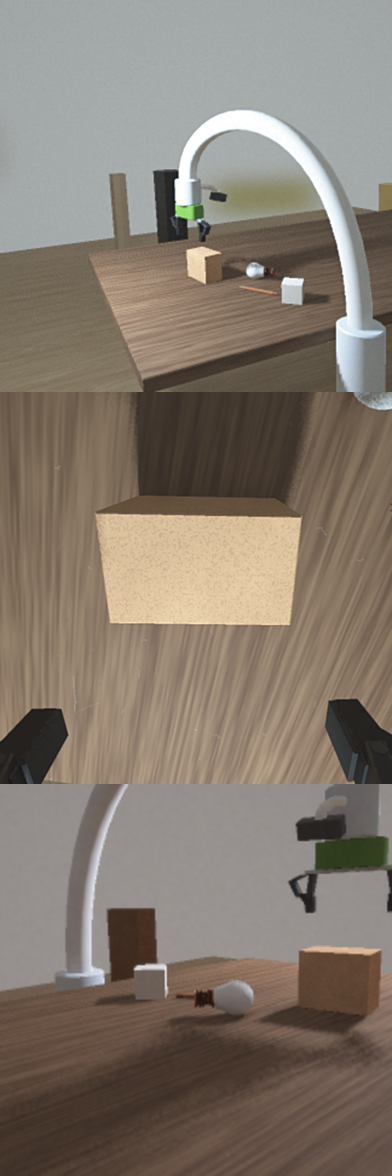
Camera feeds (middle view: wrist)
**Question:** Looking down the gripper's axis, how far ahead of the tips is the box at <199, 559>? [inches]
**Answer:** roughly 1.9 in

